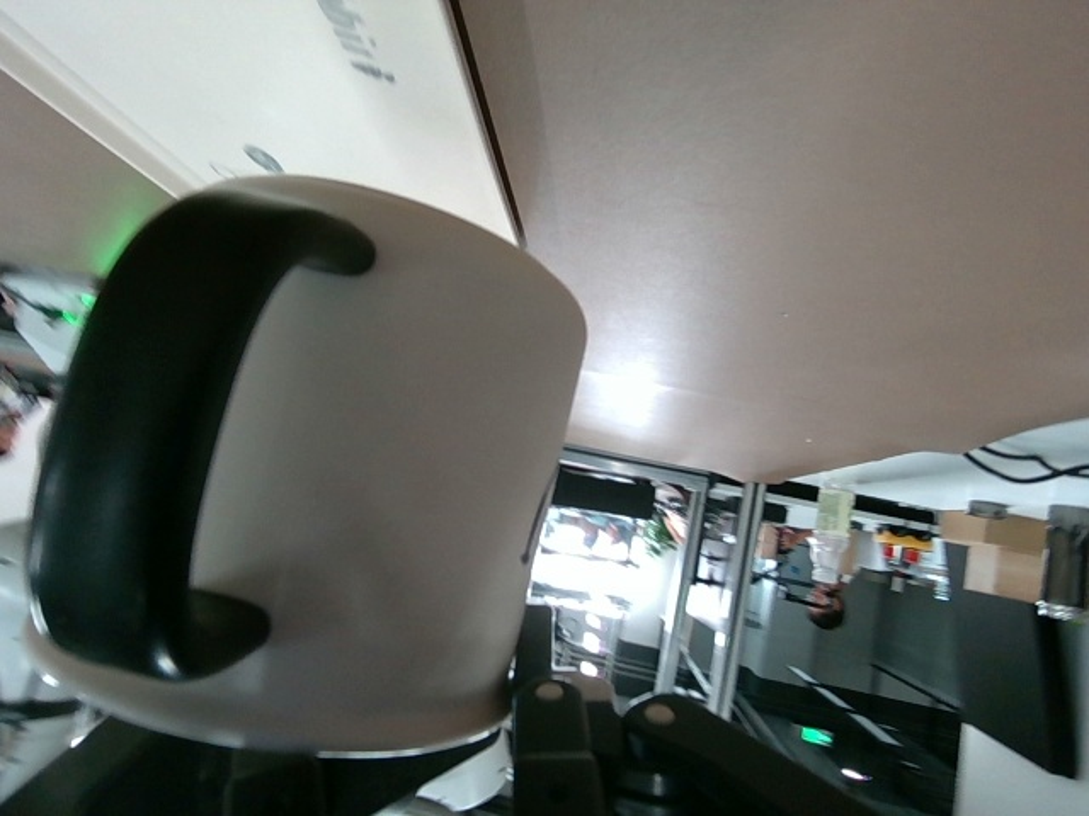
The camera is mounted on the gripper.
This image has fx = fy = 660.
Is the breadth of the cup smaller than 14cm? Answer yes or no.
Yes
For my depth test, please say which of the tray and the cup is the farther object.
The tray
How far apart, point to point, are the cup at (375, 476) and the tray at (256, 68)? Give it in centimeters.
Roughly 25.3cm
